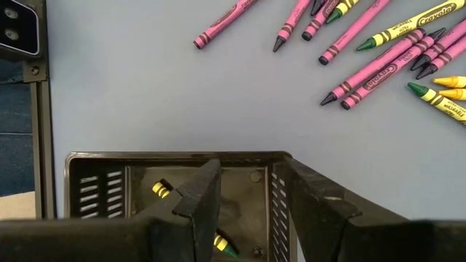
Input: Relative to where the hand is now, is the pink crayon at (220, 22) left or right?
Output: left
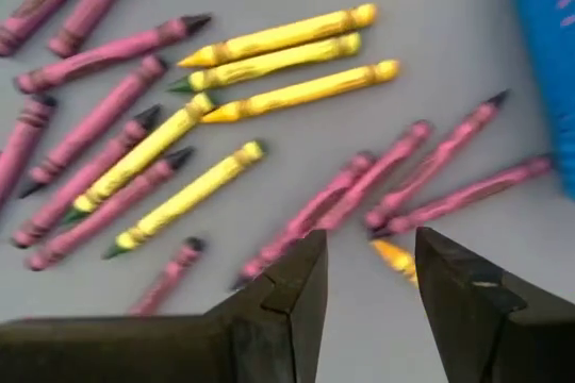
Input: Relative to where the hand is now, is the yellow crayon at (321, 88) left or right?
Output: left
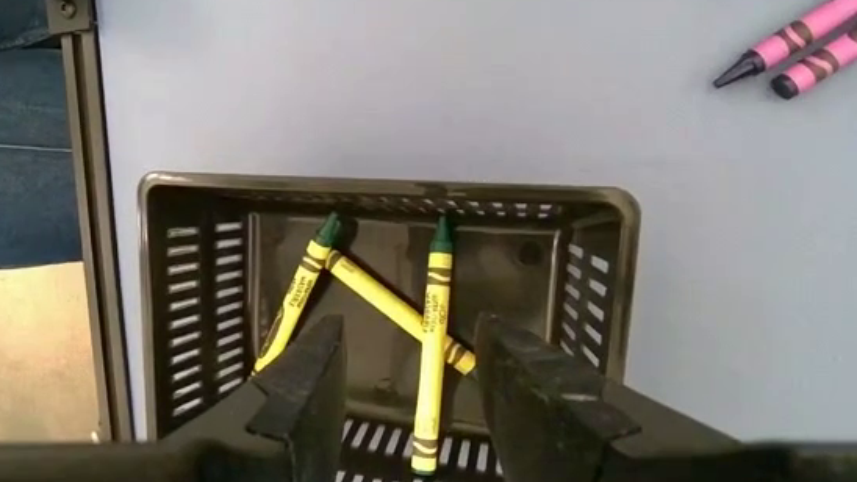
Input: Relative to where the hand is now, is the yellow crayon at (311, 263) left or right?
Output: left
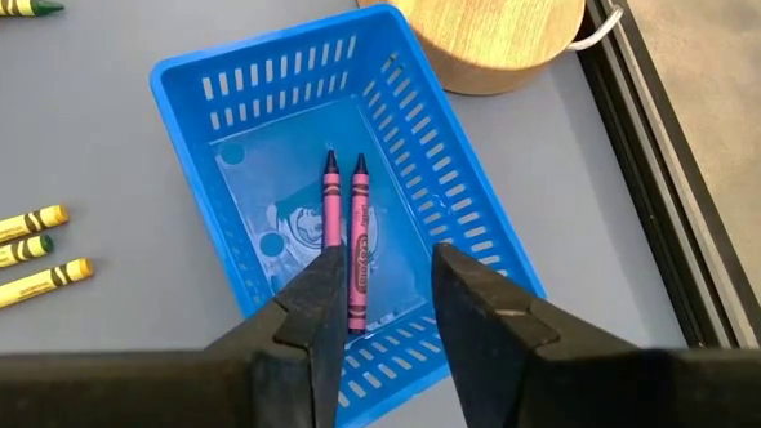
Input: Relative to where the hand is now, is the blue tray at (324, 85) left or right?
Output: left
